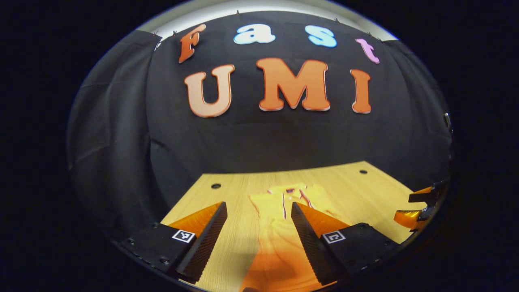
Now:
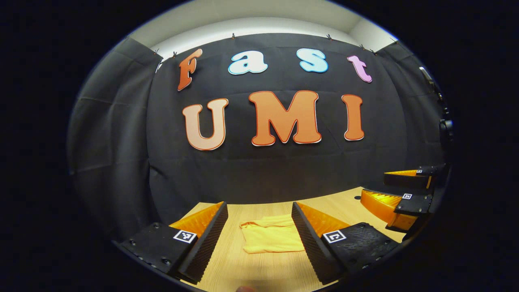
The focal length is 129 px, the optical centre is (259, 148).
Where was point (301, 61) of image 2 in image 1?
[309, 35]
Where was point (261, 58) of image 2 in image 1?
[268, 30]
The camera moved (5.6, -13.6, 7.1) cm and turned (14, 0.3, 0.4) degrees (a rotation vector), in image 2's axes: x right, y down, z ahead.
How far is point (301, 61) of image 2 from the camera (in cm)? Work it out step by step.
In image 1: (309, 35)
Lens distortion: too large to triangulate
Depth ≈ 61.2 cm
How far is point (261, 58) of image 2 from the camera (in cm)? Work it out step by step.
In image 1: (268, 30)
Lens distortion: too large to triangulate
Depth ≈ 60.8 cm
